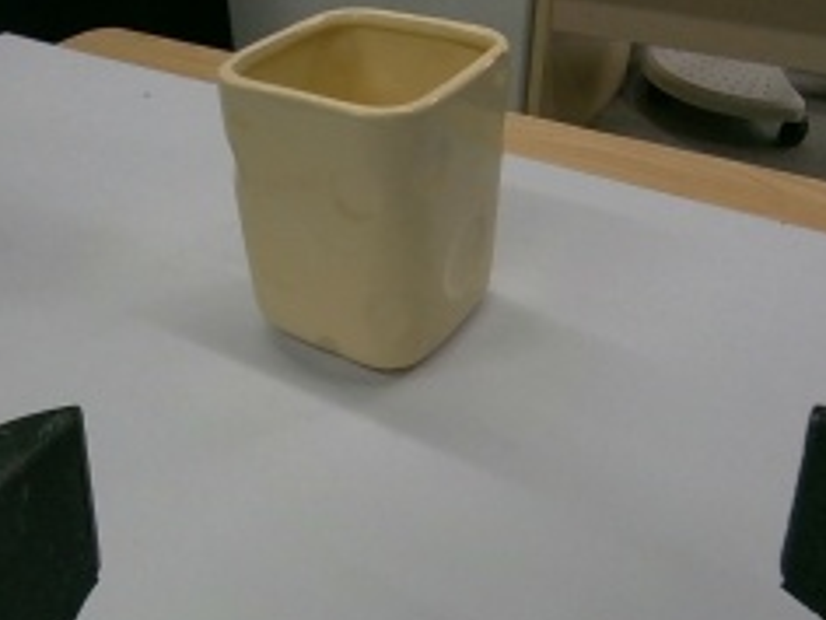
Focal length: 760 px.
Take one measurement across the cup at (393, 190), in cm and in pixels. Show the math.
True size ≈ 9.9 cm
Opposite edges: (234, 177), (499, 199)
Apparent size = √((499 - 234)² + (199 - 177)²) = 266 px
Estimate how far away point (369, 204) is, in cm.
24.1
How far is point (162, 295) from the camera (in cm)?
34.4
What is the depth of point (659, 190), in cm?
42.4
